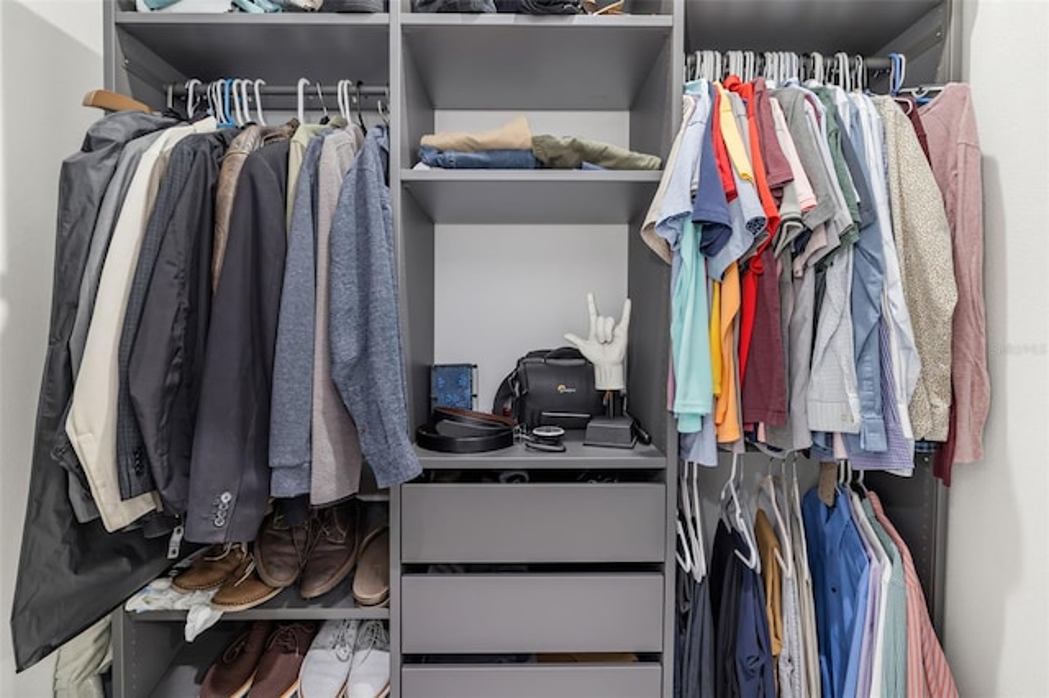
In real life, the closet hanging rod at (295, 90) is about 0.50 m long.
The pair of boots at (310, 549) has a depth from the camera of 1.55 m.
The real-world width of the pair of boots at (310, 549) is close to 0.24 m.
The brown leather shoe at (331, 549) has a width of 0.10 m.
